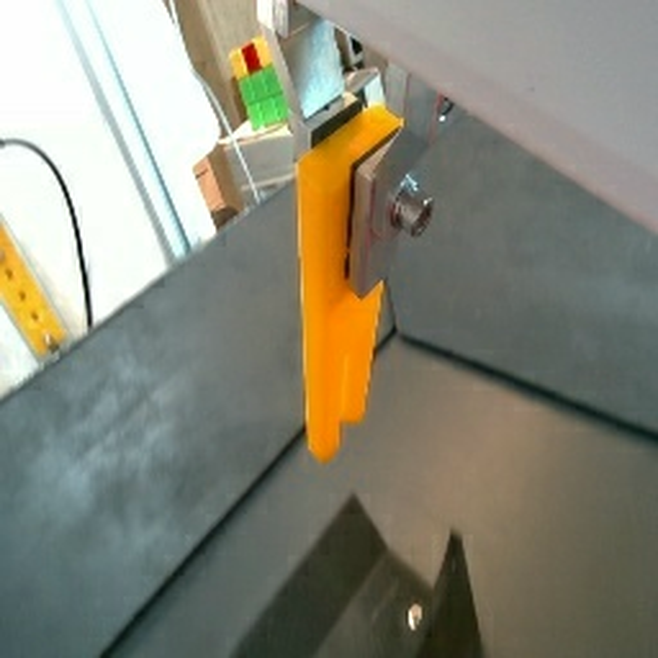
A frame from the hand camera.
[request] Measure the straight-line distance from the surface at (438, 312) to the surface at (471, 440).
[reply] 13.0 centimeters
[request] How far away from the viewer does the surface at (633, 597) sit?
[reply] 23.7 centimeters
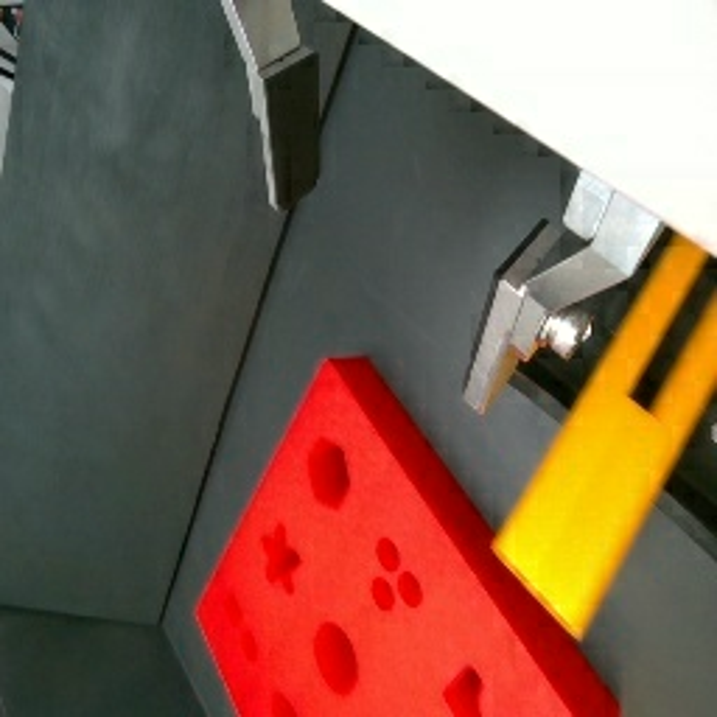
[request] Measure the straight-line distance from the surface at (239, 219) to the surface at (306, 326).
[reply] 8.7 centimeters
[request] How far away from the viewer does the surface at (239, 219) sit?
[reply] 36.6 centimeters
